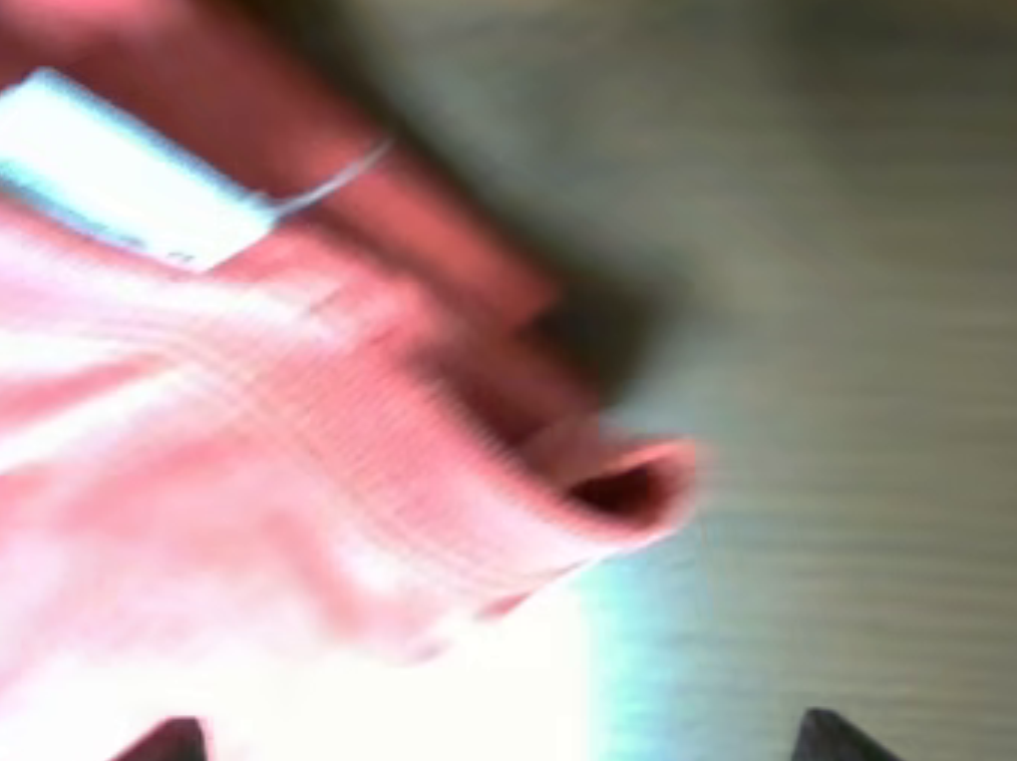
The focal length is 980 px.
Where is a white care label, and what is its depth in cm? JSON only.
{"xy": [58, 148], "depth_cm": 14.6}
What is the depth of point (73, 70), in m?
0.147
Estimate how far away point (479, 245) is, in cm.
16.2
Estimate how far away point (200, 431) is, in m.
0.164
